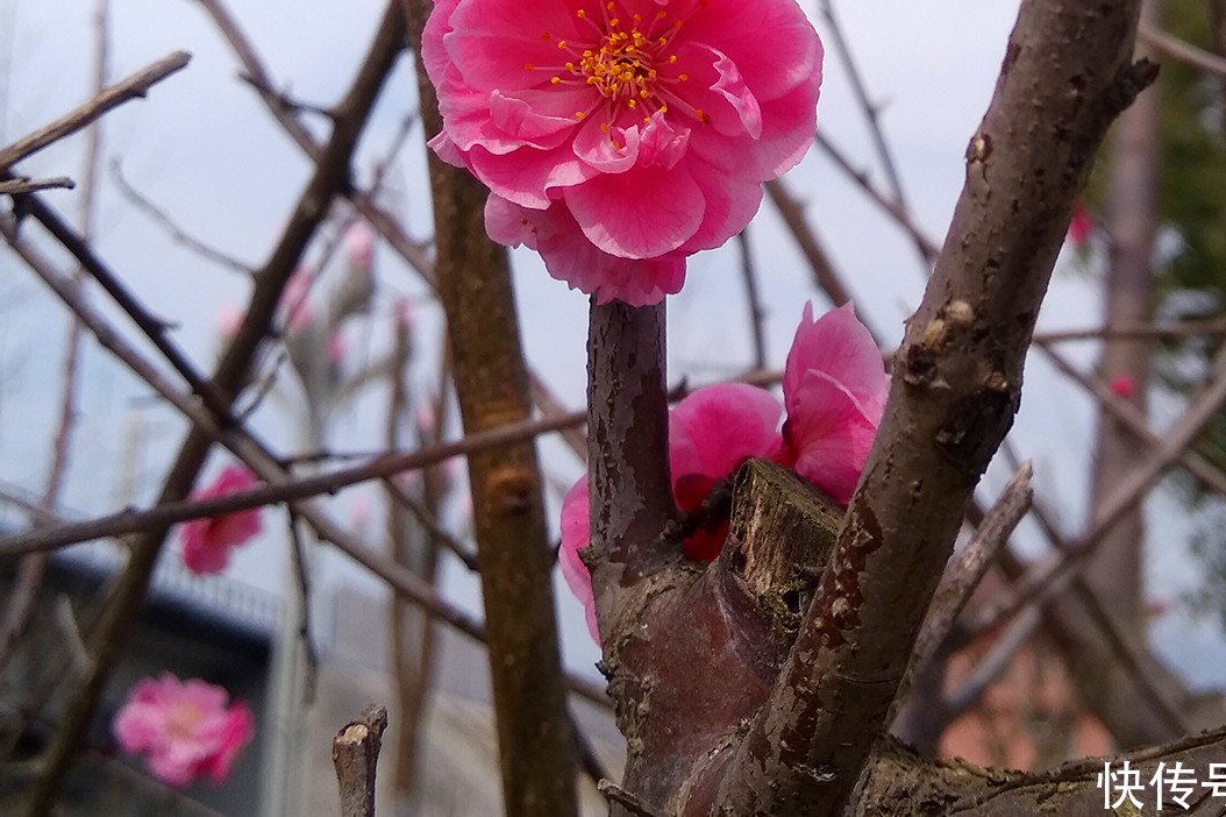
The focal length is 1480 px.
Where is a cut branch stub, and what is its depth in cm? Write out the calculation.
Location: (779, 540)
Edge pixels: (772, 461), (788, 643)
Span in the image = sqrt((788 - 772)**2 + (643 - 461)**2) = 183 px
Physical span ~ 1.5 cm
Depth = focal length * physical span / span in the image = 1480 * 1.5 / 183 = 12.1 cm
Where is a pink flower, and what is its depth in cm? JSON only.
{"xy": [624, 82], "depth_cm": 13.2}
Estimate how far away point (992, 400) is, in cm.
9.3
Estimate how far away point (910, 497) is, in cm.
9.7
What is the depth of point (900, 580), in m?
0.098
